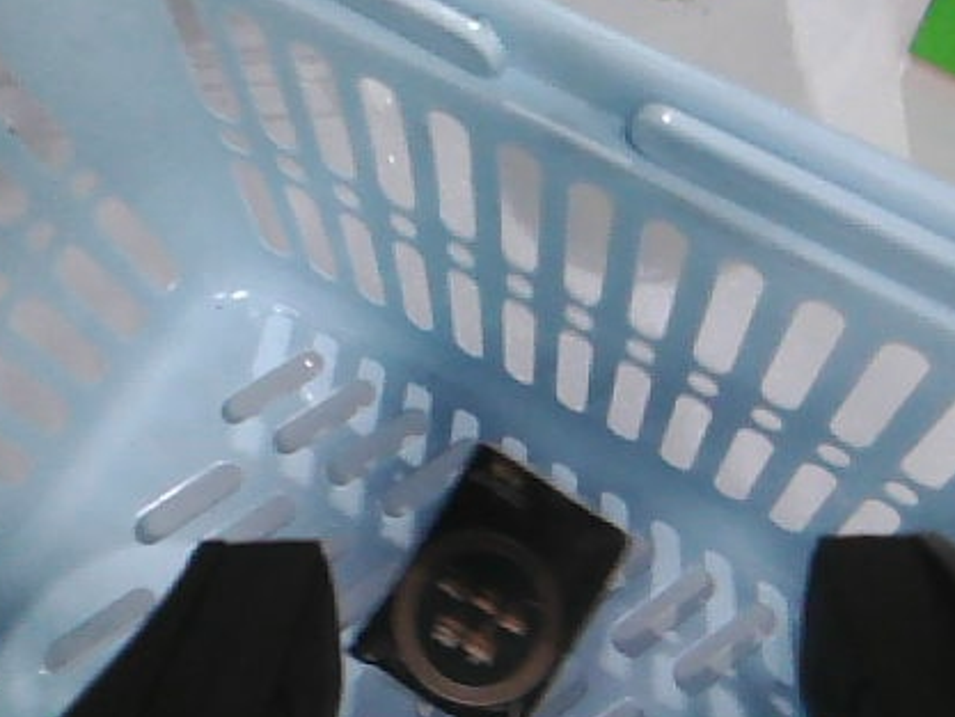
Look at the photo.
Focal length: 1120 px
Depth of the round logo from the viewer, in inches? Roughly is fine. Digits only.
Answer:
13
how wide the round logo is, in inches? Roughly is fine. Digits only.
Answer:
2
